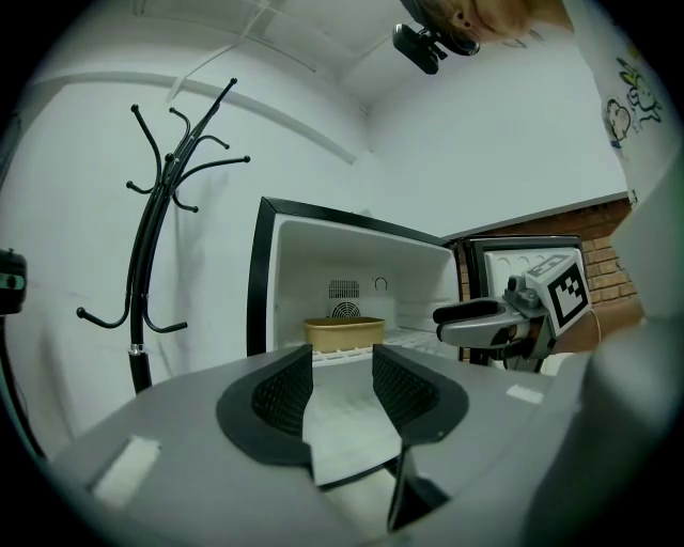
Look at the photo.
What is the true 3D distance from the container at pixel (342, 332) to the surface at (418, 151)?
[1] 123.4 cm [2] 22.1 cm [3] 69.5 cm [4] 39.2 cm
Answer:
1
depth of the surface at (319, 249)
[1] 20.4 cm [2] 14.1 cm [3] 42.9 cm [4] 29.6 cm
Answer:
4
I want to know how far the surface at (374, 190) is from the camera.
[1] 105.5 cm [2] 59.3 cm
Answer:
1
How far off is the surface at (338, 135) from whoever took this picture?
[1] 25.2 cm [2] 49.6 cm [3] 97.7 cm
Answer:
3
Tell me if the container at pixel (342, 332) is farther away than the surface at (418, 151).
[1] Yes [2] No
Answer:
2
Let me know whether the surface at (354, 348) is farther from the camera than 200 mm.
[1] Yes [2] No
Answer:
1
